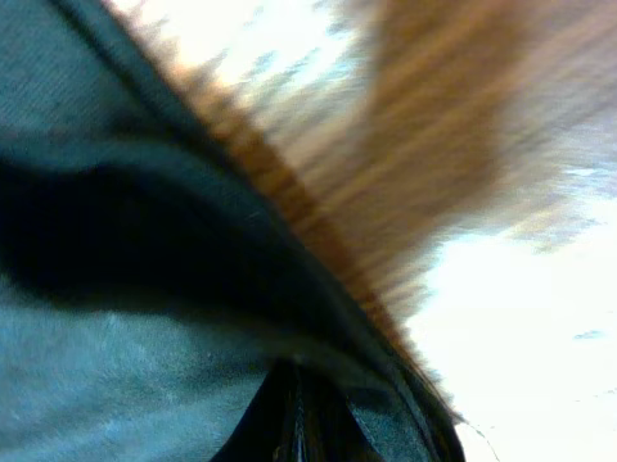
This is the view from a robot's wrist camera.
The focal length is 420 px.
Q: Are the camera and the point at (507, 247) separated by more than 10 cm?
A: No
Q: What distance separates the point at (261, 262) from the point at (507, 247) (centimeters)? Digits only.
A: 4.2
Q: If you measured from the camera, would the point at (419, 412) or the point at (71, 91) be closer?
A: point at (71, 91)
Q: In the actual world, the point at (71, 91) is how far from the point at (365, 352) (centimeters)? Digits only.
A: 7.0
